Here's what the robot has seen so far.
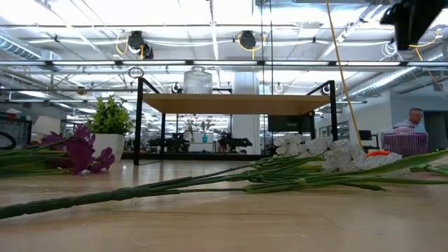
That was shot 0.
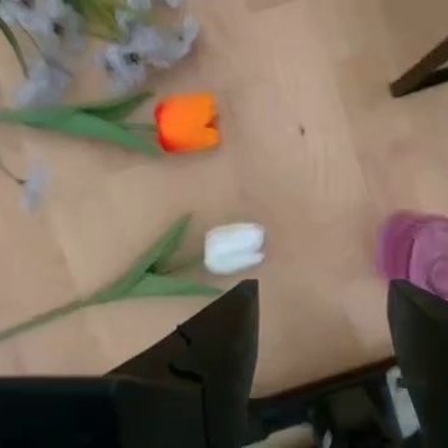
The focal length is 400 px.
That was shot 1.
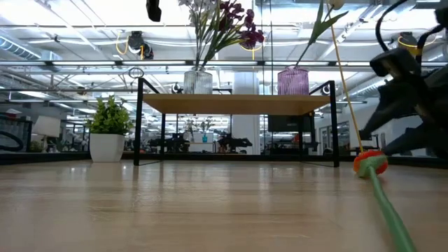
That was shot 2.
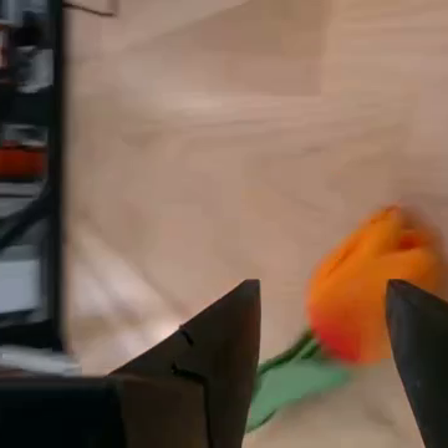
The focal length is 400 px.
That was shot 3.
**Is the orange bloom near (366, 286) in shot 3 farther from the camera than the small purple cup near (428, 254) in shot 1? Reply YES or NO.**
NO

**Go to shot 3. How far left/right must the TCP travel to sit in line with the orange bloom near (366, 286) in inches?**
Right by 0.5 inches

